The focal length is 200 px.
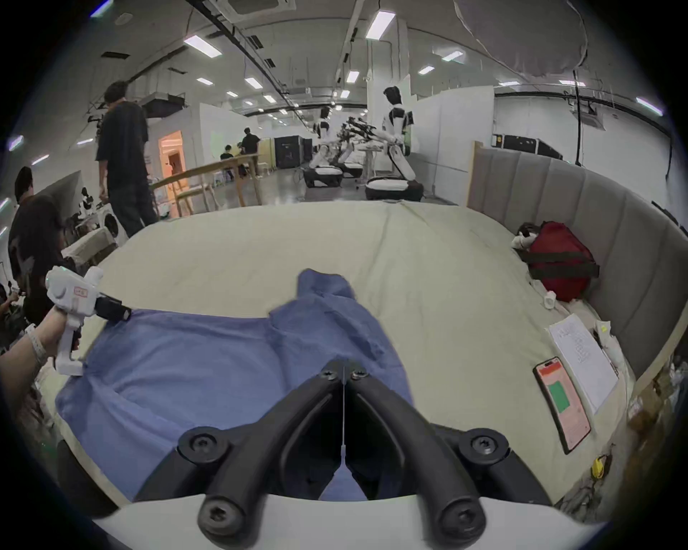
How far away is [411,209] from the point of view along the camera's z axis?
0.825 metres

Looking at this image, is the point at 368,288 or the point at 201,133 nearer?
the point at 368,288

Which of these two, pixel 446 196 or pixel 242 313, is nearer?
pixel 242 313

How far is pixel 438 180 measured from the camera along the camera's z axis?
105.47 inches

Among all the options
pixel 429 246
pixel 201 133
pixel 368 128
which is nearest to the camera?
pixel 429 246

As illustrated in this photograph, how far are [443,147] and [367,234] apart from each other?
2.848 m

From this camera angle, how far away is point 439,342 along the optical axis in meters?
0.270

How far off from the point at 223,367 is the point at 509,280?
0.593 meters

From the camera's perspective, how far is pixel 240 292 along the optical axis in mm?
371

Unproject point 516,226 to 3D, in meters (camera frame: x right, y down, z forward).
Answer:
(0.665, -0.189, 0.584)

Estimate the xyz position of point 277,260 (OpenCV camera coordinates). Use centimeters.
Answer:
(-16.1, -3.7, 47.3)

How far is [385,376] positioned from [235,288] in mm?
330

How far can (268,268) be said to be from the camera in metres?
0.442

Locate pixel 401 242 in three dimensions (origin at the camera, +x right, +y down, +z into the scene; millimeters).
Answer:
(157, -89, 542)

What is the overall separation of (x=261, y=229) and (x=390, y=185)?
1909mm

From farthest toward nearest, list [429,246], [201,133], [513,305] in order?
1. [201,133]
2. [429,246]
3. [513,305]

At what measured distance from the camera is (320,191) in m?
3.339

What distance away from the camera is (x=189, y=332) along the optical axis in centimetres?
26.4

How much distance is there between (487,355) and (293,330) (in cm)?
29.0

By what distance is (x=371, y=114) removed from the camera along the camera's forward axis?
424.0cm

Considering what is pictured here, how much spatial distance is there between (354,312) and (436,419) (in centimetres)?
18.4

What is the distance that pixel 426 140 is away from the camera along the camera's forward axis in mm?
2656

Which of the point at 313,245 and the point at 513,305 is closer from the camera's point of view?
the point at 513,305
